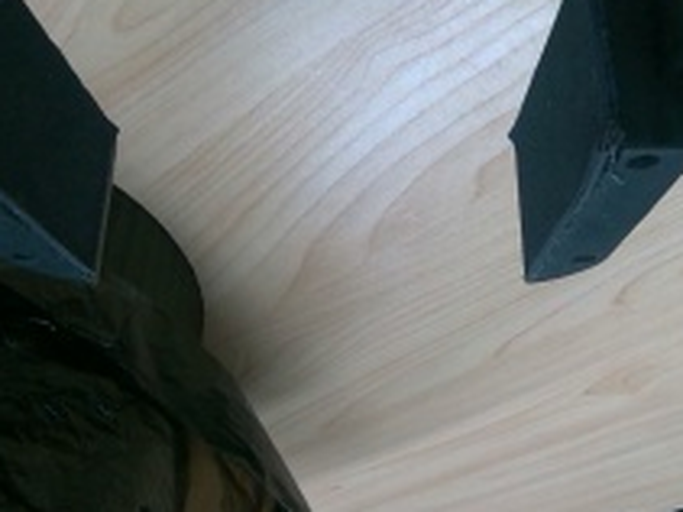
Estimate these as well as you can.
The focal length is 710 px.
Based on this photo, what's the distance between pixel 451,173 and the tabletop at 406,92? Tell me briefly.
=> approx 40 mm
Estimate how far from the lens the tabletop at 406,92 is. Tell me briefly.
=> Depth: 235 mm.
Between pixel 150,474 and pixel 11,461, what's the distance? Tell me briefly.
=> Approximately 45 mm.
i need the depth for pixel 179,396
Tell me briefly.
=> About 240 mm.
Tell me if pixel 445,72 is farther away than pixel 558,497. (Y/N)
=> N.
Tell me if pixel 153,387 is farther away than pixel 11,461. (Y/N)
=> Y.
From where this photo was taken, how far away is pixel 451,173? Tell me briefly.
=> About 261 mm from the camera.
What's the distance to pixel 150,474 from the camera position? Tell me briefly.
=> Roughly 218 mm.
